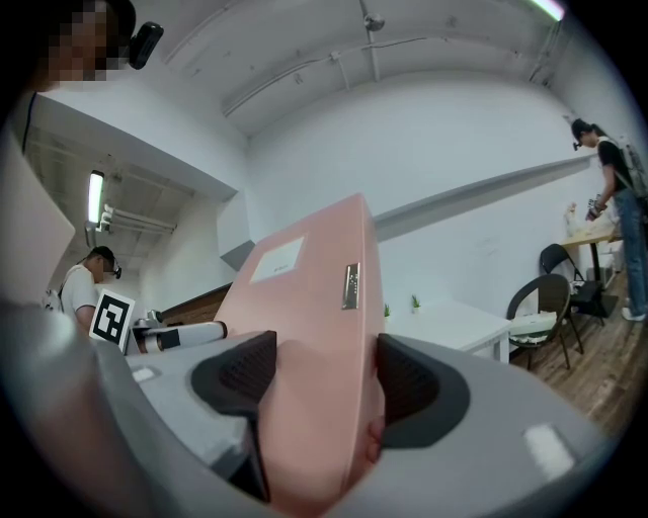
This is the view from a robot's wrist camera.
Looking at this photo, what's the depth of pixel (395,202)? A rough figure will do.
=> That's 0.97 m.
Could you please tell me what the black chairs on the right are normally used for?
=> They are normally used for sitting on.
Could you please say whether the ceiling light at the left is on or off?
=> The ceiling light at the left is on.
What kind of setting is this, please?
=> An indoor room with white walls
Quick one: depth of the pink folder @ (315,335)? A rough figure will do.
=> Depth: 0.09 m.
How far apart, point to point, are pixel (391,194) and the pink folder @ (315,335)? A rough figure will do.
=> ~1.13 m
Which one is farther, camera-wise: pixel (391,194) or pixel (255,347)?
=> Pixel (391,194) sits farther back.
